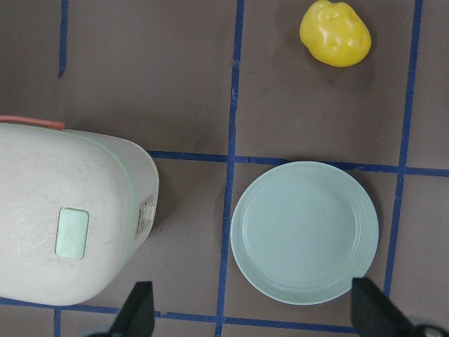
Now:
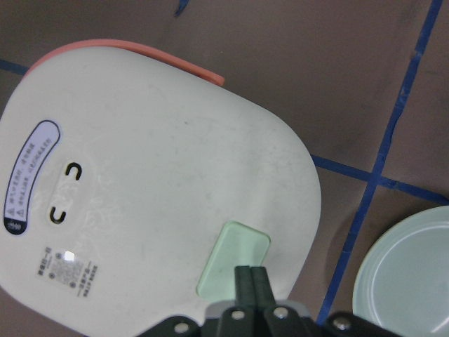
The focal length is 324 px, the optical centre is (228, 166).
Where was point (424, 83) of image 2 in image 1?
[247, 82]
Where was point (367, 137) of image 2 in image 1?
[217, 130]
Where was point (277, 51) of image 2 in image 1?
[137, 85]
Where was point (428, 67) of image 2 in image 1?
[246, 69]
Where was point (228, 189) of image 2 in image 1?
[56, 190]
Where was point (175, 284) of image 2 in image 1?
[42, 251]
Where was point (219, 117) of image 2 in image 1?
[42, 150]
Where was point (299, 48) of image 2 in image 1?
[151, 79]
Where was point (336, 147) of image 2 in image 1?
[197, 143]
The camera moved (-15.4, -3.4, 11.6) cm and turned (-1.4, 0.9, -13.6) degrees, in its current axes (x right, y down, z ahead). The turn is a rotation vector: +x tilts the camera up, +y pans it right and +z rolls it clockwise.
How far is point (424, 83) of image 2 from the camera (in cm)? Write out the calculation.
Match in image 1: (247, 82)
Lens distortion: small
Without the rotation = (247, 82) rotated by (1.4, -0.9, 13.6) degrees = (262, 80)
Disparity in x = 262 - 424 = -162 px
Pixels from centre = 262 - 228 = 34 px
Depth = (focal length × move right - pixels from centre × move ahead) / disparity = (324 × (-15.4) - 34 × 11.6) / (-162) = (-4989.6 - 394.4) / (-162) = -5384 / (-162) = 33.2 cm
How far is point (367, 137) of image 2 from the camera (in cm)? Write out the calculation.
Match in image 1: (217, 130)
Lens distortion: small
Without the rotation = (217, 130) rotated by (1.4, -0.9, 13.6) degrees = (222, 120)
Disparity in x = 222 - 367 = -145 px
Pixels from centre = 222 - 228 = -6 px
Depth = (focal length × move right - pixels from centre × move ahead) / disparity = (324 × (-15.4) - (-6) × 11.6) / (-145) = (-4989.6 - (-69.6)) / (-145) = -4920 / (-145) = 33.9 cm
